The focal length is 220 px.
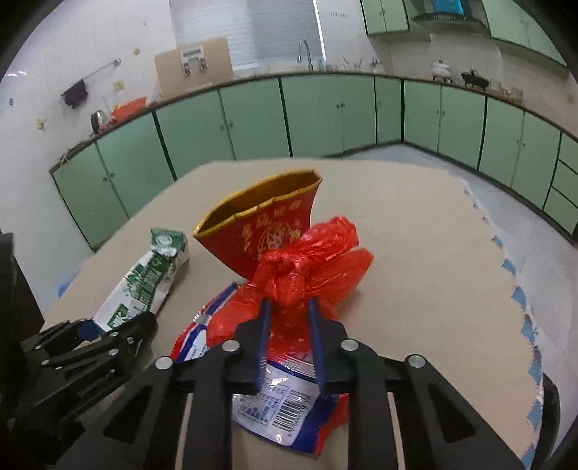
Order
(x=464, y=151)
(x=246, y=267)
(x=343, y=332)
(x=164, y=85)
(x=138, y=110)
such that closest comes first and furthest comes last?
(x=343, y=332), (x=246, y=267), (x=138, y=110), (x=164, y=85), (x=464, y=151)

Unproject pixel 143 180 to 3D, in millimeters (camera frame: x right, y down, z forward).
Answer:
(-977, -438, 1205)

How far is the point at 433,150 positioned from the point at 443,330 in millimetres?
2287

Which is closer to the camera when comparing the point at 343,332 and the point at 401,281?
the point at 343,332

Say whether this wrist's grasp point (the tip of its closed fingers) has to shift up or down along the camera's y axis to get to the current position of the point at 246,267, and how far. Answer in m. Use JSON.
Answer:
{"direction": "up", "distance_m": 0.022}

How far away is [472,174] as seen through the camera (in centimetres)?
137.8

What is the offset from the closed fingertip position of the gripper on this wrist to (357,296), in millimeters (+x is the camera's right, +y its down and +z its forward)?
(49, 1, 28)

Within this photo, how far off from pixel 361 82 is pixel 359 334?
2036 mm

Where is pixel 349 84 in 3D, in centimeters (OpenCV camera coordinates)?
(49.3, -132.5, 141.3)

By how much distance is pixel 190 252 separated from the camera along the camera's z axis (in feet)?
0.745

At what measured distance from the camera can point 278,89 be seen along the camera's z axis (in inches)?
49.55

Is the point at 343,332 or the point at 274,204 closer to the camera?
the point at 343,332

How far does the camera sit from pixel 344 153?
179.7 centimetres

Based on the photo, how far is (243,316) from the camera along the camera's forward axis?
0.124 m

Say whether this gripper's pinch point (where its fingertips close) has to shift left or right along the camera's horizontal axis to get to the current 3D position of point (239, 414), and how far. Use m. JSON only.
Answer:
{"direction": "left", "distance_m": 0.028}

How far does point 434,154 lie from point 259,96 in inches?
67.15

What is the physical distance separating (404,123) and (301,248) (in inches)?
97.78

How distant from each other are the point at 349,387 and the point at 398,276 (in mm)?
123

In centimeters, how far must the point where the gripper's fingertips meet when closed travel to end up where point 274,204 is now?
6.4

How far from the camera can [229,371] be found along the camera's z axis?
68 millimetres

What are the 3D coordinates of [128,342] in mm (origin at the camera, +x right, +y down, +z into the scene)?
(-114, 68, 115)

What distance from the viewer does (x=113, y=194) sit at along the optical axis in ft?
3.706

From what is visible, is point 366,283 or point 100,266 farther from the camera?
point 100,266

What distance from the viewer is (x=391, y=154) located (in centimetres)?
175.6

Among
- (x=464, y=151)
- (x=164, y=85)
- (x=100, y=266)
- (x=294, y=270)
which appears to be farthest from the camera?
(x=464, y=151)

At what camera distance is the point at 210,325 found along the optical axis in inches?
4.82

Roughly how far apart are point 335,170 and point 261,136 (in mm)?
1302
